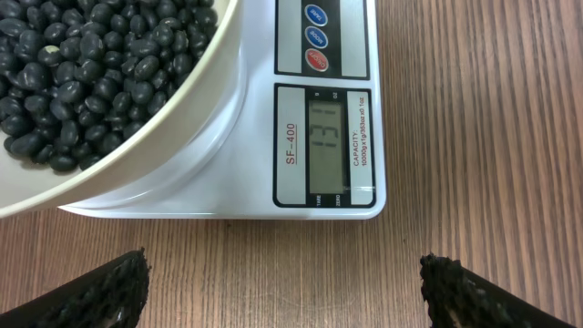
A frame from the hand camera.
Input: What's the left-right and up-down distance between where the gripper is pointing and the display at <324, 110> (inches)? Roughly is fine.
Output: Shift 1 in right and 1 in up.
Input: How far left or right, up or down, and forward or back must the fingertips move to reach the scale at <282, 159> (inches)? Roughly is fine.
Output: 0 in left, 0 in up and 3 in forward, gripper frame.
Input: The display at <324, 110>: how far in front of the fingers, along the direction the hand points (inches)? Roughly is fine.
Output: Around 4 in forward.
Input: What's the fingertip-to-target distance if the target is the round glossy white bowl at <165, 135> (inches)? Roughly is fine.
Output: Around 2 in to the round glossy white bowl at <165, 135>.
